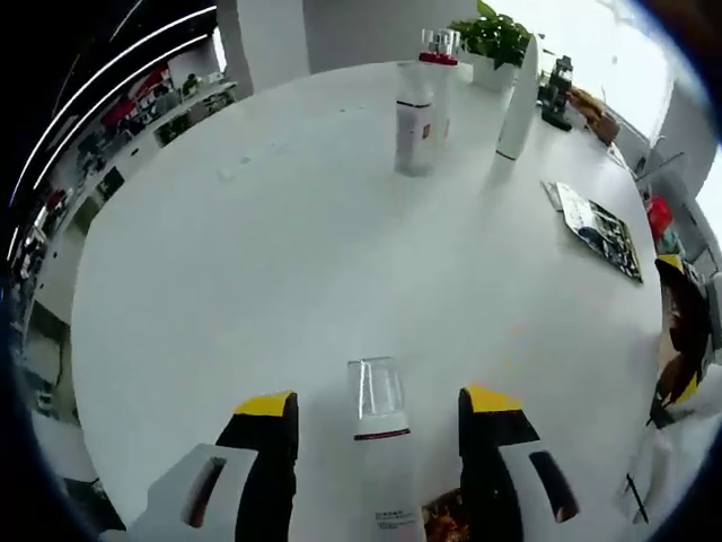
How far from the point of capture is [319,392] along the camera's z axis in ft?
0.441

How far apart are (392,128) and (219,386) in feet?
1.236

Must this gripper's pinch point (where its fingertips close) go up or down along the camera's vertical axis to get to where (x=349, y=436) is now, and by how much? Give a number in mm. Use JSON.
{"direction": "down", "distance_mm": 38}

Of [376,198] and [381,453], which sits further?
[376,198]

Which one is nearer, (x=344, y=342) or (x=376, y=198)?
(x=344, y=342)

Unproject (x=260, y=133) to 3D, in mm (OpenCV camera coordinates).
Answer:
(-201, -271, 329)

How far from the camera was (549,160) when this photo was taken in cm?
27.7

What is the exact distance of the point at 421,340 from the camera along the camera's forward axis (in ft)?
0.489

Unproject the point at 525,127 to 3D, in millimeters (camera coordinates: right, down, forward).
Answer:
(160, -166, 171)

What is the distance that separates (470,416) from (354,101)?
0.539 m

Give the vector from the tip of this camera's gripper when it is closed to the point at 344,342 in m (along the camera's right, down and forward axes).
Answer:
(-0.015, -0.014, 0.026)

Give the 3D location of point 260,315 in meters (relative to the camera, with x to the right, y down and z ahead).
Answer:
(-0.082, 0.022, 0.160)

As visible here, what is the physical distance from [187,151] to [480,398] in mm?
638

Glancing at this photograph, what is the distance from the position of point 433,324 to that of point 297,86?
0.814m

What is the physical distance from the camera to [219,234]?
0.204 meters

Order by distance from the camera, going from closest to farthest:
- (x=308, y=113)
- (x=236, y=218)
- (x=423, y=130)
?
(x=423, y=130), (x=236, y=218), (x=308, y=113)

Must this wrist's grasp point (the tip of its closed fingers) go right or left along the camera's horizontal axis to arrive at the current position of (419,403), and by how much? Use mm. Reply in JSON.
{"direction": "right", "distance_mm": 30}

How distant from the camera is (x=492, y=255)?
18.1 cm

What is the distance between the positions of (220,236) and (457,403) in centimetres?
25.0

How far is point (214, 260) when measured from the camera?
0.616ft

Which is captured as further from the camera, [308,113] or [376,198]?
[308,113]

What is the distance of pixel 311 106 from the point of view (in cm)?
38.4

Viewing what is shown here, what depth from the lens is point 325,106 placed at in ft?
1.234

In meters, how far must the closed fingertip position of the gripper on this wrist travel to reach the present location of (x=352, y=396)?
0.021

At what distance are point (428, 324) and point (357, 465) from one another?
10.2 cm

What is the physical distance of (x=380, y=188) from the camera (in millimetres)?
224

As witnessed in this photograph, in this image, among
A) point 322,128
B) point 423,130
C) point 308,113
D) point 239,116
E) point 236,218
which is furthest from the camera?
point 239,116
